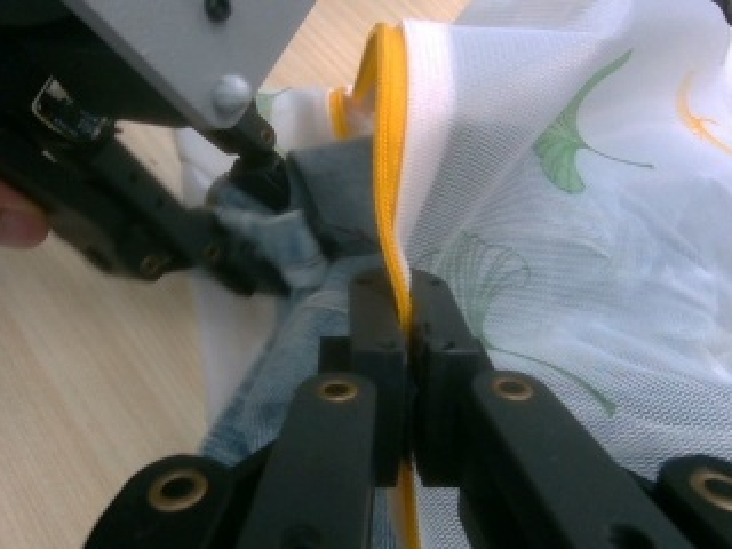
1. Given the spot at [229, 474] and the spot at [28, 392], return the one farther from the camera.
The spot at [28, 392].
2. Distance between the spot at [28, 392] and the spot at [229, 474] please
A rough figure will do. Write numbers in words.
One hundred fifty-five millimetres.
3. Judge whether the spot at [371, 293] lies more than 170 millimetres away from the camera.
No.
